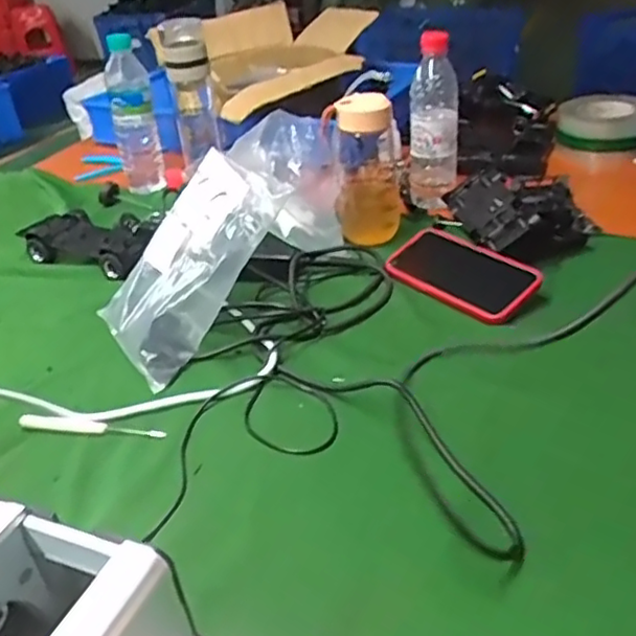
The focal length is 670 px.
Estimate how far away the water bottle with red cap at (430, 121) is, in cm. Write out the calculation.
Opposite edges: (435, 29), (432, 212)
Real span: about 24.1 cm
Span in pixels = sqrt((435 - 432)^2 + (212 - 29)^2) = 183 px
Depth = focal length * real span / span in pixels = 670 * 24.1 / 183 = 88.2 cm
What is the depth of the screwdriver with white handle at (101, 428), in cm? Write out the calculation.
Opposite edges: (18, 421), (166, 435)
Real span: about 12.9 cm
Span in pixels = sqrt((166 - 18)^2 + (435 - 421)^2) = 149 px
Depth = focal length * real span / span in pixels = 670 * 12.9 / 149 = 58.0 cm
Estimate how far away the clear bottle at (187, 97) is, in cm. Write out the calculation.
Opposite edges: (164, 20), (195, 170)
Real span: about 23.7 cm
Span in pixels = sqrt((195 - 164)^2 + (170 - 20)^2) = 153 px
Depth = focal length * real span / span in pixels = 670 * 23.7 / 153 = 103.8 cm
